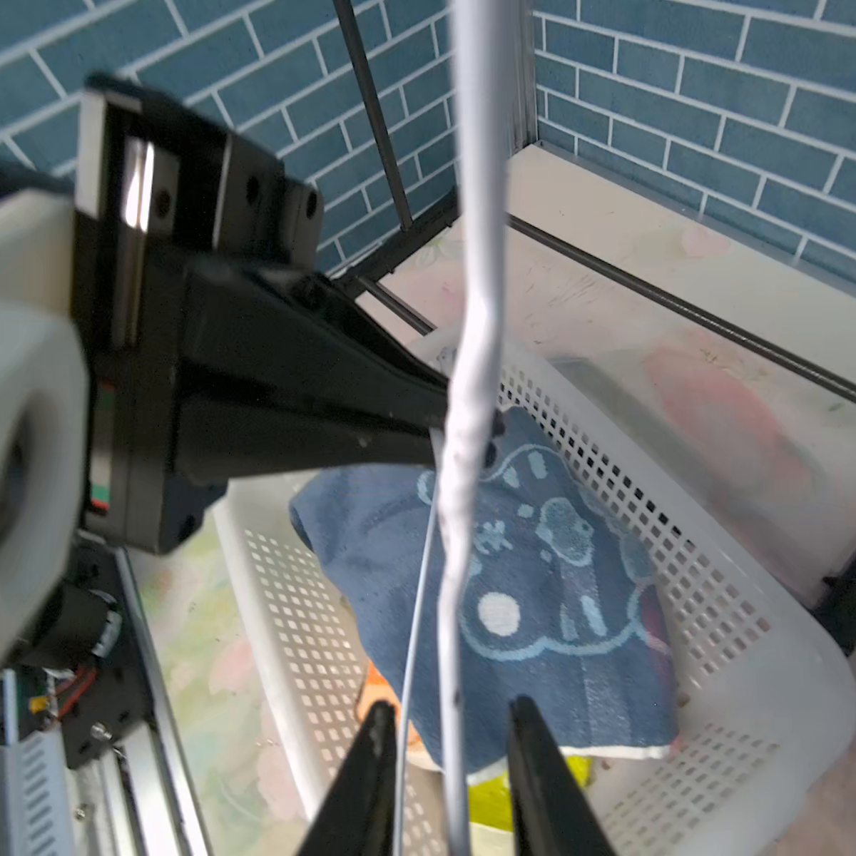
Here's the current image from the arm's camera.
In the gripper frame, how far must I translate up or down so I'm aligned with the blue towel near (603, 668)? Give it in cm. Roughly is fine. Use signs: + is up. -15
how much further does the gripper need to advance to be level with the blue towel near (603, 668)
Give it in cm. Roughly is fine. 14
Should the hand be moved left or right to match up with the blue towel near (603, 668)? right
